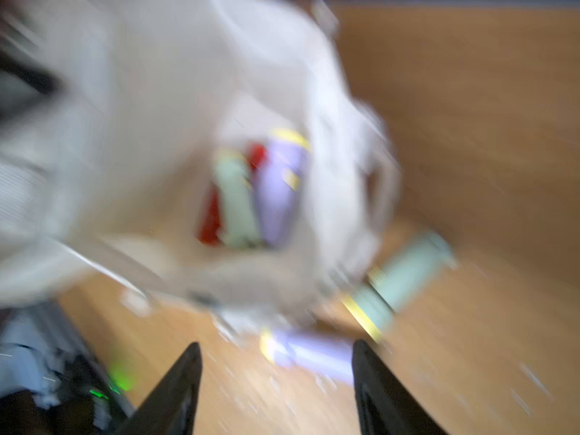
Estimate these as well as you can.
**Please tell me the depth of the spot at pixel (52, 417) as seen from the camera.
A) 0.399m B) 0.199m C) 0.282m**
C

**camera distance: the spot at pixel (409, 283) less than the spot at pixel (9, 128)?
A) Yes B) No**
B

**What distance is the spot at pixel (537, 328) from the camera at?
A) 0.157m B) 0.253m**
B

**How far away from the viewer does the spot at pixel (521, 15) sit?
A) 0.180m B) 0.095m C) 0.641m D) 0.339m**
D

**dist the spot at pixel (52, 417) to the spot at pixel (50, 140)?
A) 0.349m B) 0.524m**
A

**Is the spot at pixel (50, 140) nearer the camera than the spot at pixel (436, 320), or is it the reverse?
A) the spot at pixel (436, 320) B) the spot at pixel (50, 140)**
B

